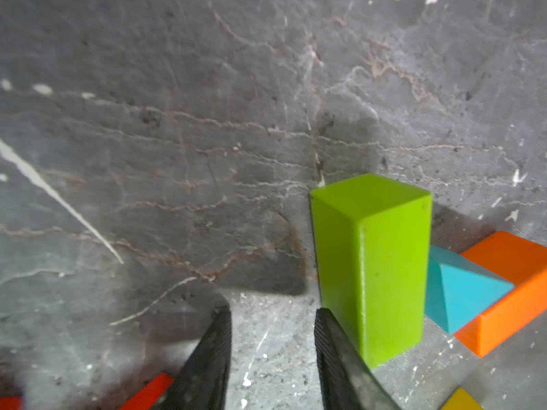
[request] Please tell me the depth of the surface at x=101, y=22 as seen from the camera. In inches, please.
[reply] 2.3 inches.
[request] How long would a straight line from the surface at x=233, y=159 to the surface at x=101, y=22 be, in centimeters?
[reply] 4.7 centimeters.
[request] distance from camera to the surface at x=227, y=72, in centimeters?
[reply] 7.0 centimeters.
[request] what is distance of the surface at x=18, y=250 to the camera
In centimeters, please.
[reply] 6.7 centimeters.
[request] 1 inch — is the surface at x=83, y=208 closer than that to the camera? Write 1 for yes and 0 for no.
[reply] 0
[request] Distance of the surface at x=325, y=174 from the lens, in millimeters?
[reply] 91 millimeters.
